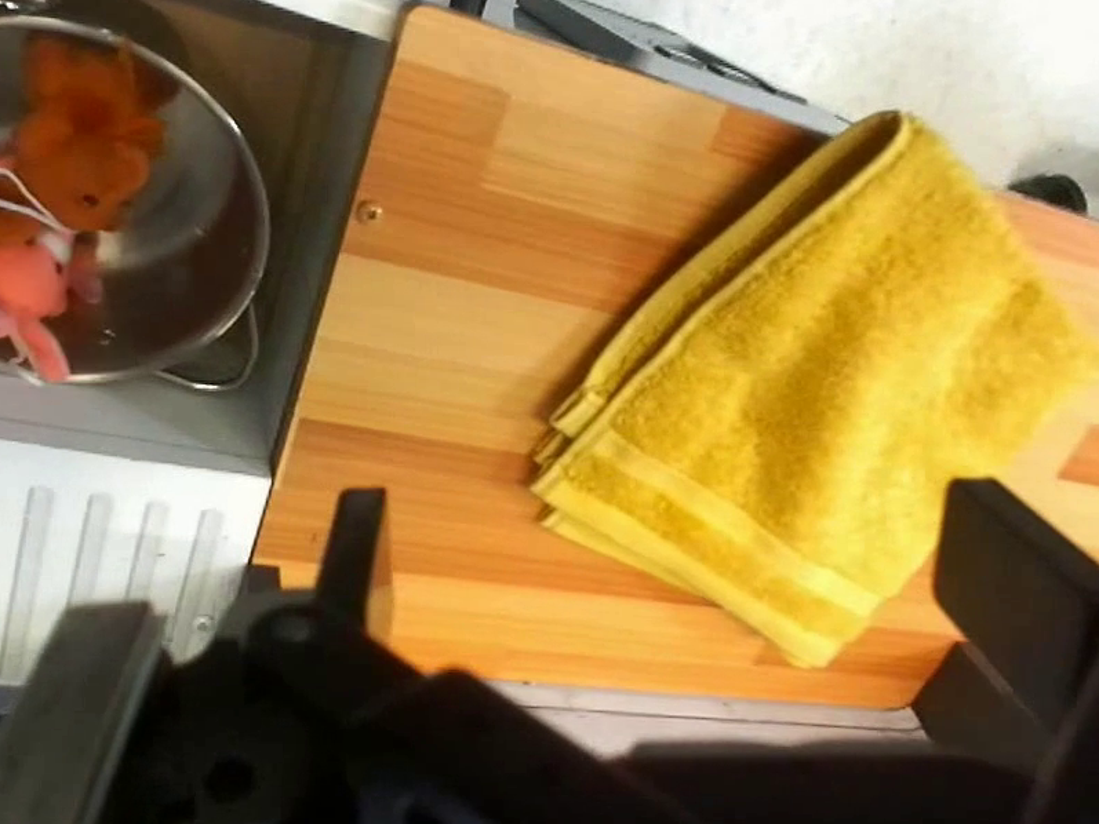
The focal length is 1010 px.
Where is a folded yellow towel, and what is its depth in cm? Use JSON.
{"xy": [808, 382], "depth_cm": 35.6}
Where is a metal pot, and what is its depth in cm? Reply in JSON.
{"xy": [253, 190], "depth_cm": 33.1}
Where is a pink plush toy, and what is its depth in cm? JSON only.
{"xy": [13, 284], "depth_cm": 33.1}
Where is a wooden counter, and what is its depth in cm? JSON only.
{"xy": [462, 314], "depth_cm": 32.8}
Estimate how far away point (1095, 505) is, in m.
0.447
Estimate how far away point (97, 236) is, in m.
0.360
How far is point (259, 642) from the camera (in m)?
0.110
